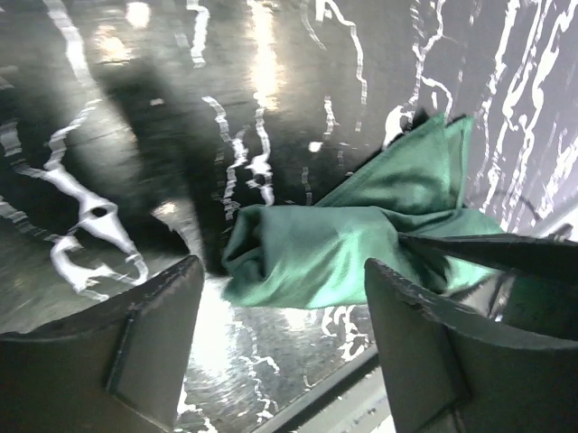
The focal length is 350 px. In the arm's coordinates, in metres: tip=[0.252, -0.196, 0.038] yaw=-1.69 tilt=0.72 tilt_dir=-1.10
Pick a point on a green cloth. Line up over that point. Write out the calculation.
Green cloth: pixel (292, 256)
Going straight down, the gripper lands at: (279, 260)
Offset right in the picture ≈ 0.006 m
Offset up in the picture ≈ 0.000 m
Picture right, in the arm's axes = (cos(yaw), sin(yaw)) = (cos(-1.69), sin(-1.69)) = (-0.119, -0.993)
Picture up, in the arm's axes = (-sin(yaw), cos(yaw)) = (0.993, -0.119)
Move = offset right * picture right + offset up * picture up = 0.006 * (-0.119, -0.993) + 0.000 * (0.993, -0.119) = (-0.001, -0.006) m
Target = tip + move = (0.252, -0.196) + (-0.001, -0.006) = (0.251, -0.202) m
Length of the move = sqrt((-0.001)^2 + (-0.006)^2) = 0.006 m
Lined up before the move (within 0.02 m)? 0.006 < 0.02, so yes
